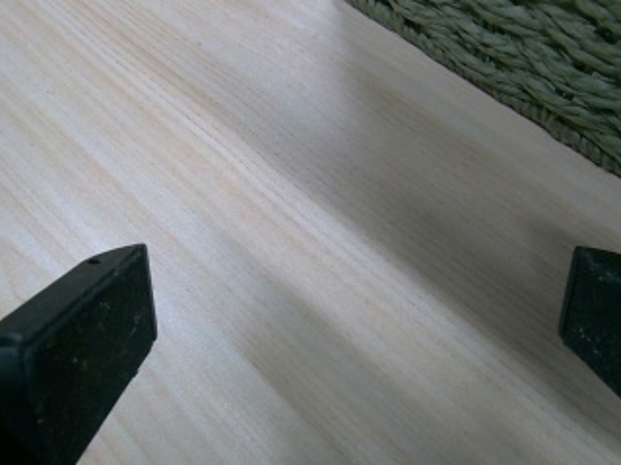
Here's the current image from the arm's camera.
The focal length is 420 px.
Input: Distance of the spot at pixel (536, 62) from camera < 2 in?
Output: nope
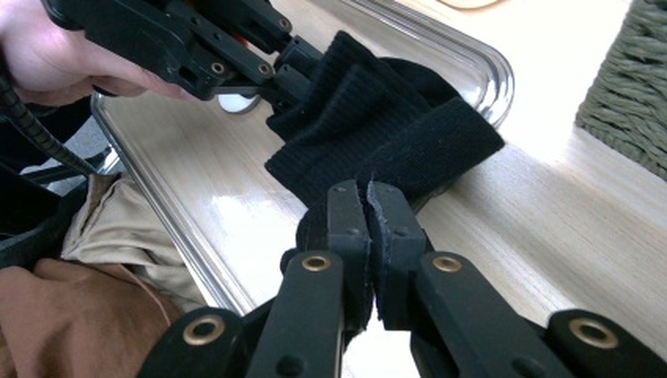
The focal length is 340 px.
Input: Distance of the spot at pixel (645, 92) from camera < 7 in?
Output: yep
